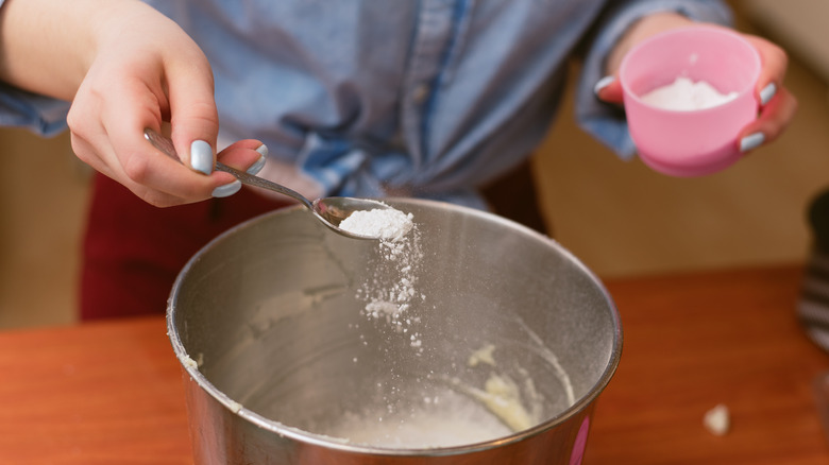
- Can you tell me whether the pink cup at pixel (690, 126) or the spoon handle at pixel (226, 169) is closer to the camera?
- the spoon handle
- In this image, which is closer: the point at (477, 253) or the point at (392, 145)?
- the point at (477, 253)
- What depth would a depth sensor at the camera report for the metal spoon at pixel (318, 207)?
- around 55.4 centimetres
